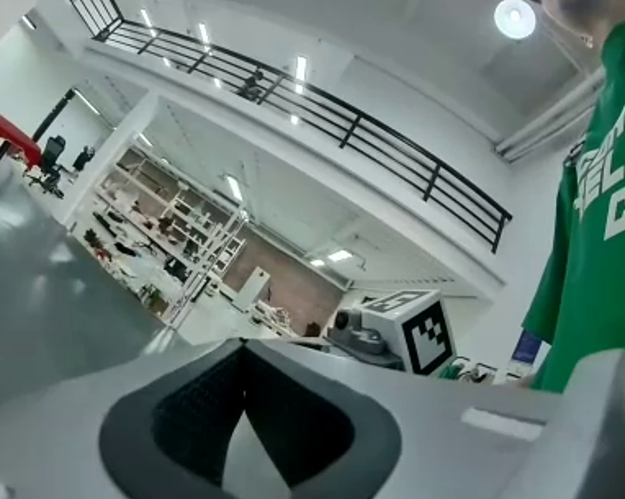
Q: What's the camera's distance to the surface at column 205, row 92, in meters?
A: 2.607 m
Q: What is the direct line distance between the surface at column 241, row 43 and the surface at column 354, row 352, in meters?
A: 7.390 m
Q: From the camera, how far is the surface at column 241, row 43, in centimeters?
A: 495.1 cm
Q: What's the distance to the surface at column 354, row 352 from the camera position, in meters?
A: 0.204 m
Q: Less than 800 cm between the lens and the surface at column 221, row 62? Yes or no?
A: yes
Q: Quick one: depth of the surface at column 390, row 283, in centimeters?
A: 606.6 cm
